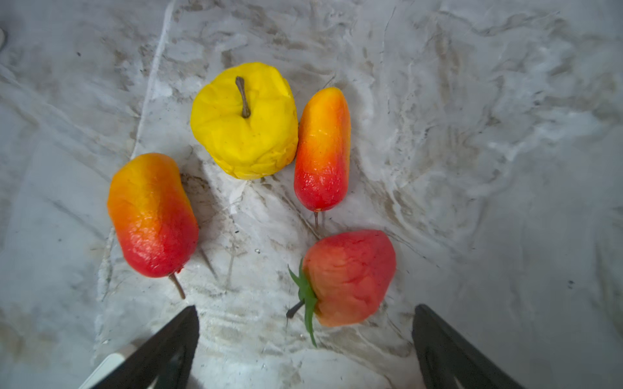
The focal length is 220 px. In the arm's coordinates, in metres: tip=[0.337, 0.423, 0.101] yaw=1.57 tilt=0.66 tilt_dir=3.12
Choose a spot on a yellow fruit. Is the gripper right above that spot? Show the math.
Yellow fruit: at (250, 145)
Spot straight below the gripper: (303, 291)
Gap right in the picture ≈ -0.030 m
Gap up in the picture ≈ 0.078 m
Picture right, in the arm's axes = (cos(yaw), sin(yaw)) = (cos(1.57), sin(1.57)) = (0.001, 1.000)
Picture up, in the arm's axes = (-sin(yaw), cos(yaw)) = (-1.000, 0.001)
Move = gap right · picture right + gap up · picture up = -0.030 · (0.001, 1.000) + 0.078 · (-1.000, 0.001) = (-0.078, -0.030) m
Target = tip + move = (0.337, 0.423) + (-0.078, -0.030) = (0.259, 0.393) m
Length of the move = √((-0.078)² + (-0.030)²) = 0.084 m
Lined up (within 0.02 m)? 0.084 ≥ 0.02, so no
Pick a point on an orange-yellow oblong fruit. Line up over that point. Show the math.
Orange-yellow oblong fruit: at (150, 211)
Spot straight below the gripper: (303, 291)
Gap right in the picture ≈ -0.096 m
Gap up in the picture ≈ 0.046 m
Picture right, in the arm's axes = (cos(yaw), sin(yaw)) = (cos(1.57), sin(1.57)) = (0.001, 1.000)
Picture up, in the arm's axes = (-sin(yaw), cos(yaw)) = (-1.000, 0.001)
Move = gap right · picture right + gap up · picture up = -0.096 · (0.001, 1.000) + 0.046 · (-1.000, 0.001) = (-0.046, -0.096) m
Target = tip + move = (0.337, 0.423) + (-0.046, -0.096) = (0.291, 0.327) m
Length of the move = √((-0.046)² + (-0.096)²) = 0.106 m
Lined up before moving (within 0.02 m)? 0.106 ≥ 0.02, so no
